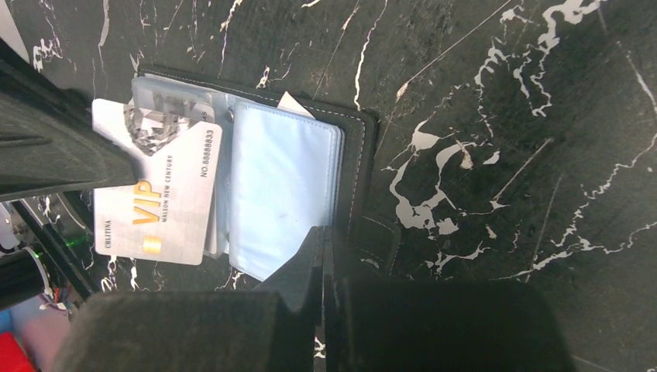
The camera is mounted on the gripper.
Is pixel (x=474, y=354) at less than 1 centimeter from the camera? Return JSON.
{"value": false}
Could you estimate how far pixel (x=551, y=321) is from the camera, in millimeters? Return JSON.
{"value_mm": 32}
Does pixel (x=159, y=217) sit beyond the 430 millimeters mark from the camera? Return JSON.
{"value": false}
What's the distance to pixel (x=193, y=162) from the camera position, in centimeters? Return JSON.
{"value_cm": 16.8}
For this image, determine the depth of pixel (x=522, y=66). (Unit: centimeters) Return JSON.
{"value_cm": 10.0}
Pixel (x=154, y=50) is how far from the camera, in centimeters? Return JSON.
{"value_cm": 19.3}
